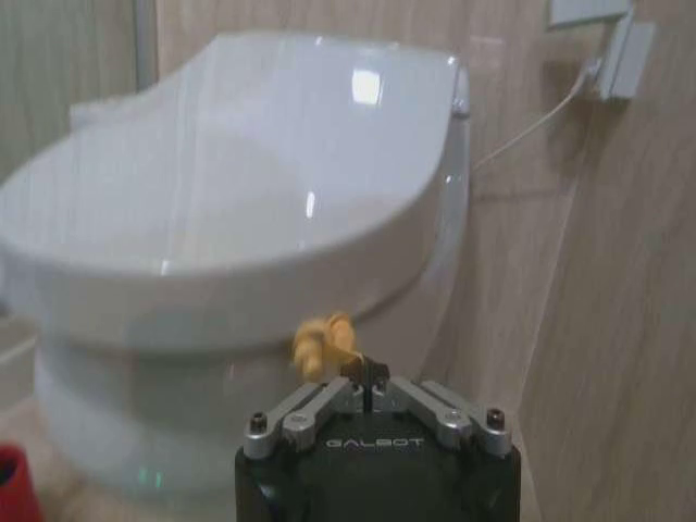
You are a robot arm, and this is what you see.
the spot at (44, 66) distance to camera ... 28.7 inches
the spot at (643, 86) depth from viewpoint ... 20.4 inches
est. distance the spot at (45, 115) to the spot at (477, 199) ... 36.6 inches
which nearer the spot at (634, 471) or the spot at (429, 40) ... the spot at (634, 471)
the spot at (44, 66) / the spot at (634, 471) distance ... 44.4 inches
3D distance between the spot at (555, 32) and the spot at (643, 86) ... 7.2 inches
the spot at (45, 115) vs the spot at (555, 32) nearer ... the spot at (555, 32)
